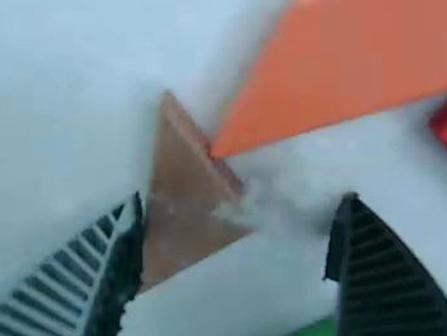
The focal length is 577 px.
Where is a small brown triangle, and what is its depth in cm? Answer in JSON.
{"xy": [183, 190], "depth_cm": 12.7}
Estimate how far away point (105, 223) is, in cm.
11.7
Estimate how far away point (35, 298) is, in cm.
9.4
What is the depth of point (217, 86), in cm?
12.2
